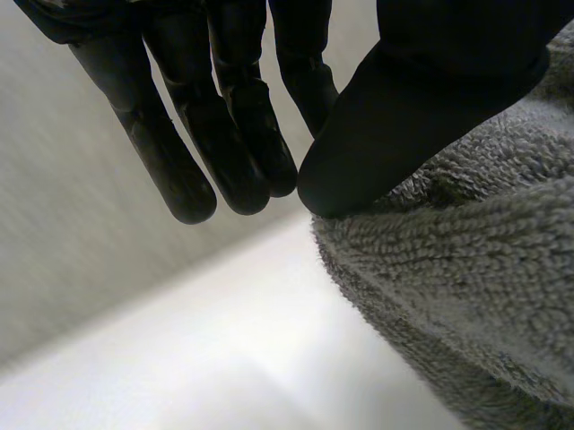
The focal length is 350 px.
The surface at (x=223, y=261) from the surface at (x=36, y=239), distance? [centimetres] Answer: ~32.0 centimetres.
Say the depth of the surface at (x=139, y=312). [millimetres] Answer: ~625 millimetres.
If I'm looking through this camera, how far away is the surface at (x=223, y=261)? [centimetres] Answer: ~71.6 centimetres.
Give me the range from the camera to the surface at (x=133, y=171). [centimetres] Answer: ~62.7 centimetres.
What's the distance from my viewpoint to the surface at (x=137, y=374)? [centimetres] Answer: ~48.0 centimetres.
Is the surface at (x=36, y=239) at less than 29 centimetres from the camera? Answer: No.
